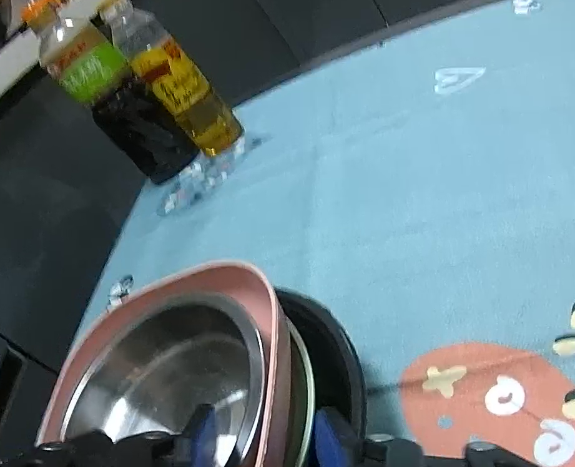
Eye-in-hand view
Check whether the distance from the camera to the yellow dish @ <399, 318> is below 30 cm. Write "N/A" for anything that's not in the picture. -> N/A
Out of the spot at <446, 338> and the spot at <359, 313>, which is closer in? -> spot at <446, 338>
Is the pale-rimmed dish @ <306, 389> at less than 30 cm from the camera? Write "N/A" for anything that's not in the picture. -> yes
